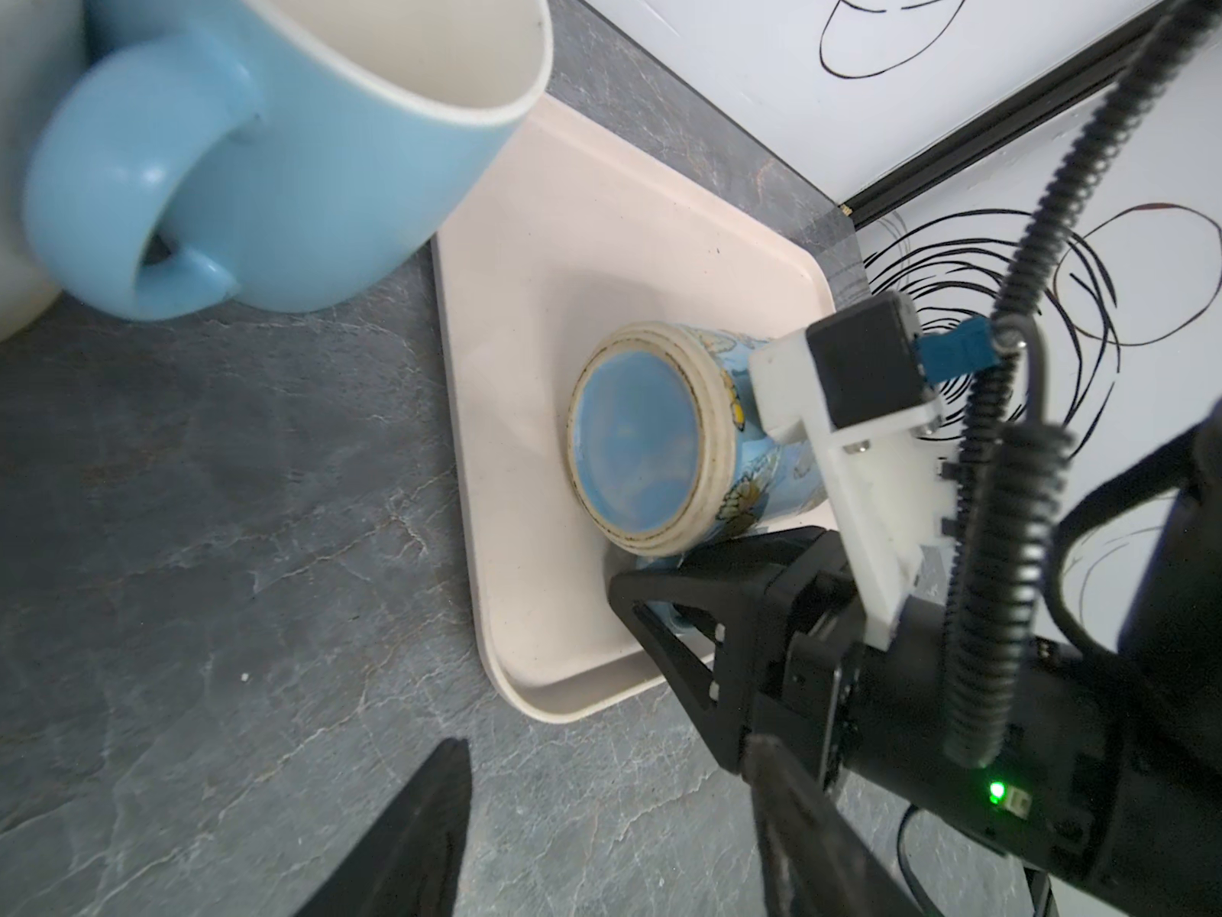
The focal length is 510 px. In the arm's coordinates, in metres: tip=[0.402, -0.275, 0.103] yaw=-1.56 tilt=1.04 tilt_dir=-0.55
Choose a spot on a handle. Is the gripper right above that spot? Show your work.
Handle: at (166, 97)
Going straight down, the gripper lands at: (401, 728)
Gap right in the picture ≈ -0.082 m
Gap up in the picture ≈ 0.086 m
Picture right, in the arm's axes = (cos(yaw), sin(yaw)) = (cos(-1.56), sin(-1.56)) = (0.011, -1.000)
Picture up, in the arm's axes = (-sin(yaw), cos(yaw)) = (1.000, 0.011)
Move = gap right × picture right + gap up × picture up = -0.082 × (0.011, -1.000) + 0.086 × (1.000, 0.011) = (0.085, 0.083) m
New position = tip + move = (0.402, -0.275) + (0.085, 0.083) = (0.487, -0.192) m
Distance to move = √(0.085² + 0.083²) = 0.119 m
Lined up (within 0.02 m)? 0.119 ≥ 0.02, so no
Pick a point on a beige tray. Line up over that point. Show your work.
Beige tray: at (583, 243)
Going straight down, the gripper lands at: (401, 728)
Gap right in the picture ≈ 0.063 m
Gap up in the picture ≈ 0.210 m
Picture right, in the arm's axes = (cos(yaw), sin(yaw)) = (cos(-1.56), sin(-1.56)) = (0.011, -1.000)
Picture up, in the arm's axes = (-sin(yaw), cos(yaw)) = (1.000, 0.011)
Move = gap right × picture right + gap up × picture up = 0.063 × (0.011, -1.000) + 0.210 × (1.000, 0.011) = (0.211, -0.061) m
New position = tip + move = (0.402, -0.275) + (0.211, -0.061) = (0.613, -0.336) m
Distance to move = √(0.211² + (-0.061)²) = 0.220 m
Lined up already (within 0.02 m)? 0.220 ≥ 0.02, so no
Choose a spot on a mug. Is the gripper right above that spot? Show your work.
Mug: at (289, 135)
Going straight down, the gripper lands at: (401, 728)
Gap right in the picture ≈ -0.068 m
Gap up in the picture ≈ 0.098 m
Picture right, in the arm's axes = (cos(yaw), sin(yaw)) = (cos(-1.56), sin(-1.56)) = (0.011, -1.000)
Picture up, in the arm's axes = (-sin(yaw), cos(yaw)) = (1.000, 0.011)
Move = gap right × picture right + gap up × picture up = -0.068 × (0.011, -1.000) + 0.098 × (1.000, 0.011) = (0.097, 0.069) m
New position = tip + move = (0.402, -0.275) + (0.097, 0.069) = (0.499, -0.206) m
Distance to move = √(0.097² + 0.069²) = 0.119 m
Lined up (within 0.02 m)? 0.119 ≥ 0.02, so no
